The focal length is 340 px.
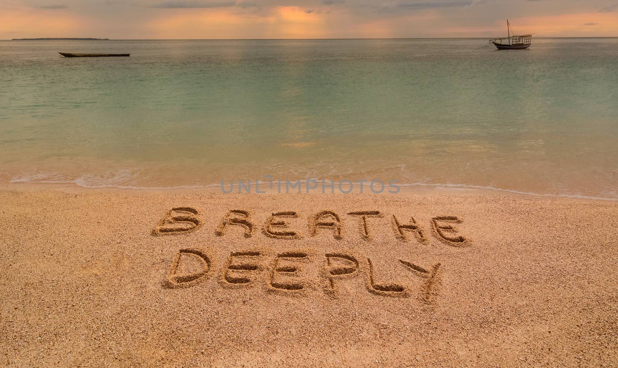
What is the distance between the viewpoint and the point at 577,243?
3916 mm

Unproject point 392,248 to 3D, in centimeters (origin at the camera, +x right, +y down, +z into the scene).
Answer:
(95, 73, 385)

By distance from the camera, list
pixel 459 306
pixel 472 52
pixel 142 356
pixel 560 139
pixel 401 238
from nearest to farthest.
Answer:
1. pixel 142 356
2. pixel 459 306
3. pixel 401 238
4. pixel 560 139
5. pixel 472 52

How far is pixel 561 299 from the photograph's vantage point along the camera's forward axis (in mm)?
3052

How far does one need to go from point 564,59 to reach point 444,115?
145 feet

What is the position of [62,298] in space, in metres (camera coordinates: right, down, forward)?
(-2.27, 1.05, 3.11)

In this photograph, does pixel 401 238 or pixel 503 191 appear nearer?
pixel 401 238

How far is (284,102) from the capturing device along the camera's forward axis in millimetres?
13957

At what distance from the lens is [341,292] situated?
3.16 m

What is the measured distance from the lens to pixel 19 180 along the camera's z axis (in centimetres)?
608

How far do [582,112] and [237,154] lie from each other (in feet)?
37.4

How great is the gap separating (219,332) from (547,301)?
2.88 m

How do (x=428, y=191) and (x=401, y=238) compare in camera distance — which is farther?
(x=428, y=191)

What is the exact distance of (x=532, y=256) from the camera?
12.1 ft

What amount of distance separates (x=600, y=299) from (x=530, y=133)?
695 cm

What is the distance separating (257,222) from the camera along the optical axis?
4402mm

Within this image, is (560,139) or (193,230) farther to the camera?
(560,139)

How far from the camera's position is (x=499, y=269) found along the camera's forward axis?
349cm

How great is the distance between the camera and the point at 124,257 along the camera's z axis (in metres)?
3.71

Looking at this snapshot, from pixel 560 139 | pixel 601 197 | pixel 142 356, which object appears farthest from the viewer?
pixel 560 139

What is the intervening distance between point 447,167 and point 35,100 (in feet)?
54.4

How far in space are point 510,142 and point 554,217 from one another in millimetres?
4131

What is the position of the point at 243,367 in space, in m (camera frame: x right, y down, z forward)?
(-0.48, 1.33, 2.45)
